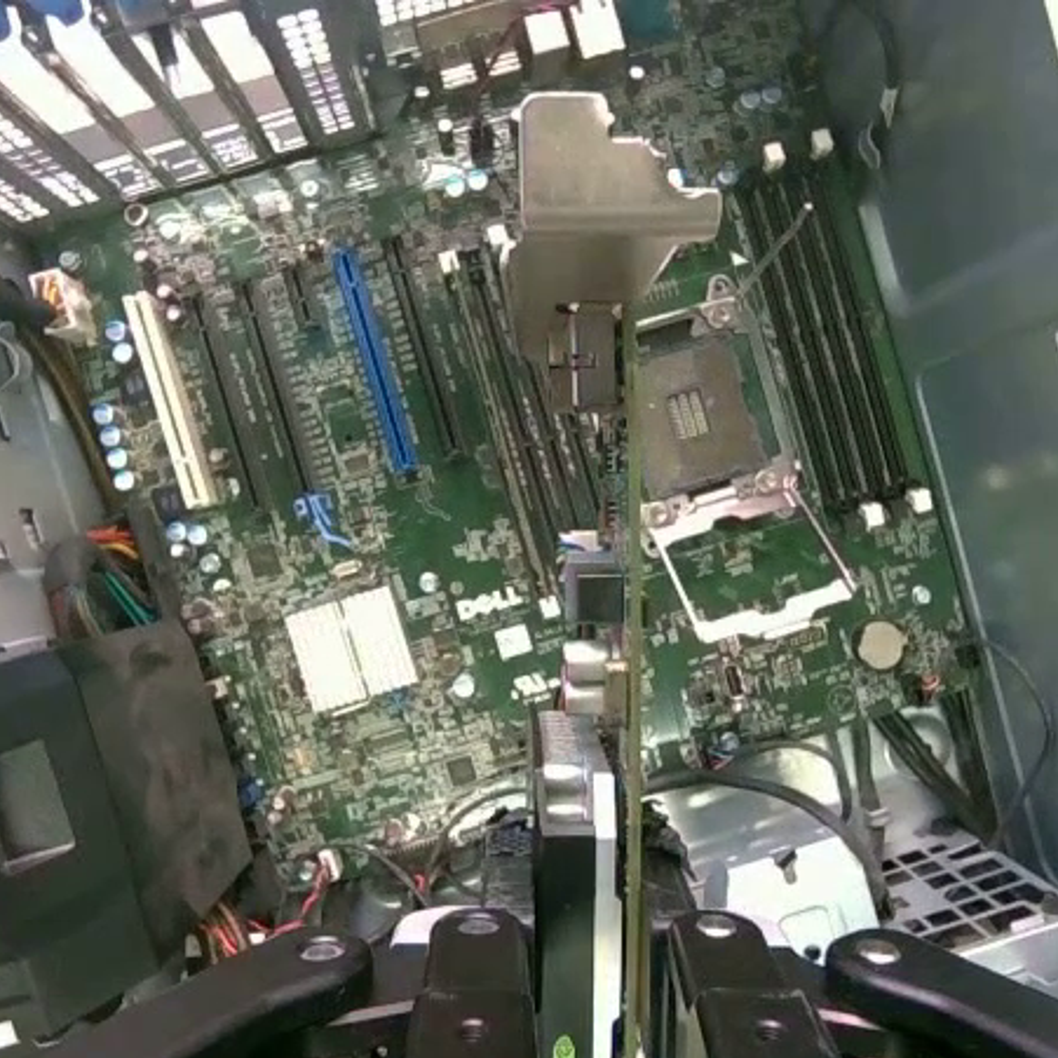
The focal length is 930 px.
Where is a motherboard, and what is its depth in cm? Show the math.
Position in the image: (376, 632)
Endpoints: (161, 532), (880, 323)
Span in the image = sqrt((880 - 161)**2 + (532 - 323)**2) = 749 px
Actual span ~ 30.4 cm
Distance from the camera = focal length * actual span / span in the image = 930 * 30.4 / 749 = 37.7 cm
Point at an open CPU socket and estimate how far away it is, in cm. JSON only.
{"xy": [714, 449], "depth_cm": 37.8}
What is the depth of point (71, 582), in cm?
30.5
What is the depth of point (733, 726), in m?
0.385
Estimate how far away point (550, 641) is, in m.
0.380
